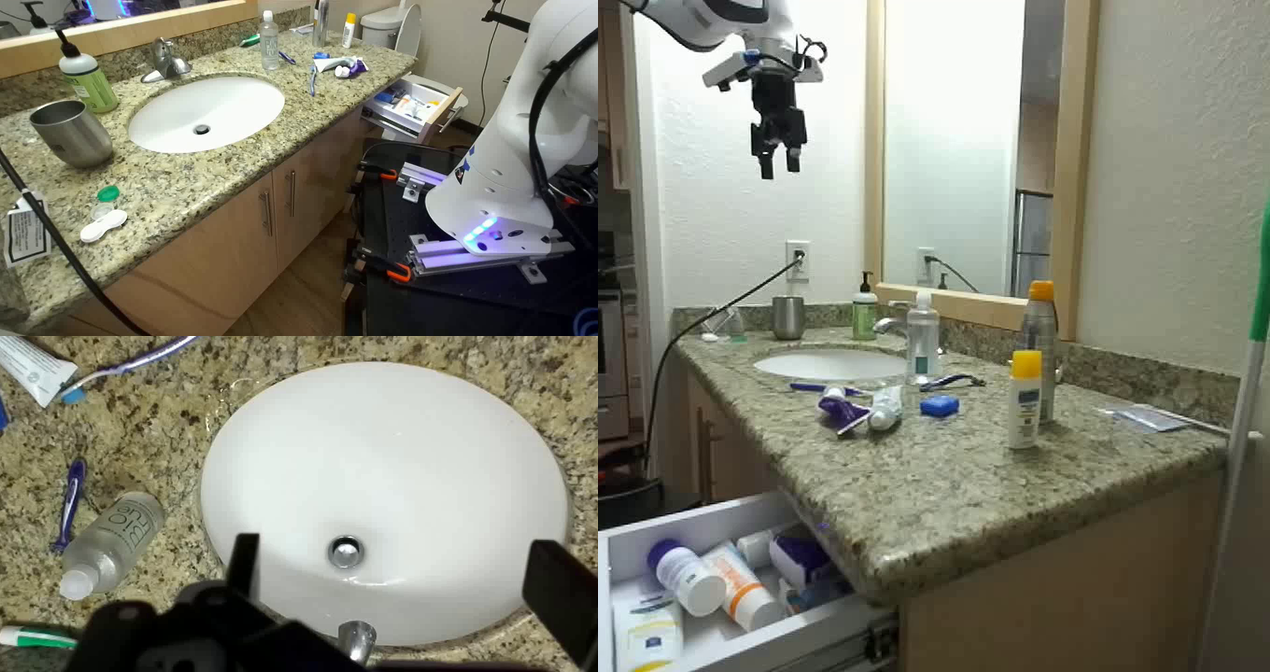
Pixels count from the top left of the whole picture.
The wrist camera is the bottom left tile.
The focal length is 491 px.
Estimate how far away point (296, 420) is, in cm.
51.2
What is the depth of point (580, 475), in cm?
50.3
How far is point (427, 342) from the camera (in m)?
0.469
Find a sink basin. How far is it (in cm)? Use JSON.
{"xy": [387, 455], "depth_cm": 52.2}
